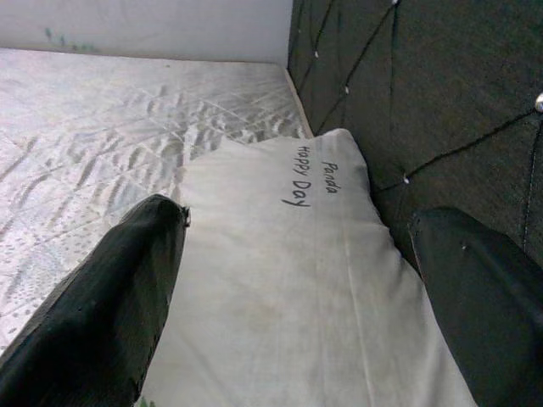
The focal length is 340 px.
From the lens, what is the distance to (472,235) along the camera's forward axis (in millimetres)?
77

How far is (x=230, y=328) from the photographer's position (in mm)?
290

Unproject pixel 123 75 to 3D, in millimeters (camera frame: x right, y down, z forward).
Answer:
(-469, -403, 1112)

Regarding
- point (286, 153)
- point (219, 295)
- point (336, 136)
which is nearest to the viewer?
point (219, 295)

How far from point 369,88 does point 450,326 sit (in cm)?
51.8

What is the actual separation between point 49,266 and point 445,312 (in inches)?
22.70

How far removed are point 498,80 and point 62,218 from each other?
64.4 cm

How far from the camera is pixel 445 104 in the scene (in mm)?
358

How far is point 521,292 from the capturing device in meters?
0.063

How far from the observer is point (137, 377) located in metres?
0.073

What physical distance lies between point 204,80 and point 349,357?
103.5cm

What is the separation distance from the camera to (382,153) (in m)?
0.501

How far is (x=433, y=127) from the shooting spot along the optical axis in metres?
0.376

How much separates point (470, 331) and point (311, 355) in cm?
21.3

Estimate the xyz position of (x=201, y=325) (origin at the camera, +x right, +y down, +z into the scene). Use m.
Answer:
(-0.059, 0.106, 0.300)

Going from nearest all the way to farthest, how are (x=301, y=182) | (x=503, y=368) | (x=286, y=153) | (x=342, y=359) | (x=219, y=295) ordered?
(x=503, y=368), (x=342, y=359), (x=219, y=295), (x=301, y=182), (x=286, y=153)

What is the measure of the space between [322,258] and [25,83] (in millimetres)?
1091

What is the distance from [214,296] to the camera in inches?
12.44

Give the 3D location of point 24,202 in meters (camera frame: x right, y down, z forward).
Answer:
(-0.439, 0.001, 0.623)

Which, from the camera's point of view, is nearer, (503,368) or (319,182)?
(503,368)

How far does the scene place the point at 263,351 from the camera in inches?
10.72

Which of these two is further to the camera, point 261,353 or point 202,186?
point 202,186

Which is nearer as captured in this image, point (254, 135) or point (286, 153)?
point (286, 153)
